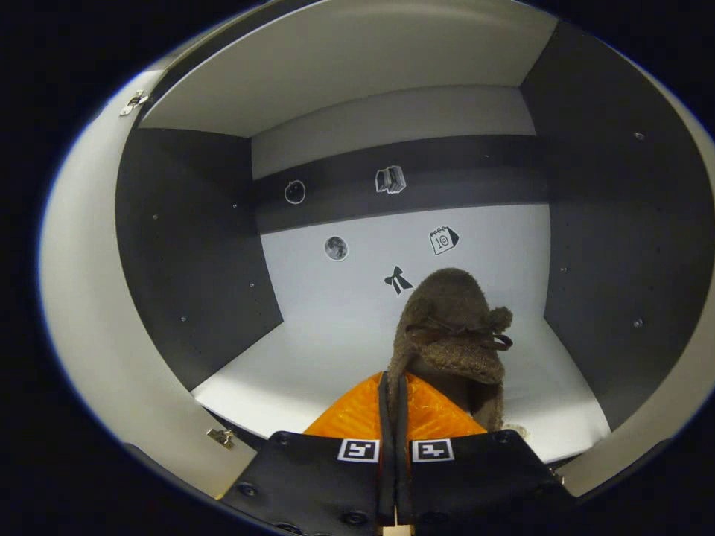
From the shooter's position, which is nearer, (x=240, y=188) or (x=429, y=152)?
(x=429, y=152)

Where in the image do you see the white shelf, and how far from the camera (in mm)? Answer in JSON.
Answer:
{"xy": [333, 357], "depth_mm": 328}

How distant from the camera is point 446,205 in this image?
317 millimetres

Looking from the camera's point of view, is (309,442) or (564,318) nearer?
(309,442)

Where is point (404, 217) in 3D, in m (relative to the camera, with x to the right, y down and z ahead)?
(0.068, -0.087, 0.344)

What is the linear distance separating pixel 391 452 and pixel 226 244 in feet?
1.292

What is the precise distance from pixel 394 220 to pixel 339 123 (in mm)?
216

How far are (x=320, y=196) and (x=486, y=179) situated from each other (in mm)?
263

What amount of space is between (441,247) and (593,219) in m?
0.220

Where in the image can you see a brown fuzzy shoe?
(451, 334)

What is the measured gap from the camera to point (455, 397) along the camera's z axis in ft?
0.409

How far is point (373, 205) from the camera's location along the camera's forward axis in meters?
0.355

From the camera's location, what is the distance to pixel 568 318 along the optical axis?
208mm

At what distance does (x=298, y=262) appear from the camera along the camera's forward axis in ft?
1.395

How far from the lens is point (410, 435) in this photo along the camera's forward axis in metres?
0.072

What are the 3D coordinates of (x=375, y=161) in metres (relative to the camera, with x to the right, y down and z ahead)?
(0.023, -0.186, 0.336)

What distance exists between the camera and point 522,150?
0.248 meters

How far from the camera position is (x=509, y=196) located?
0.913 feet
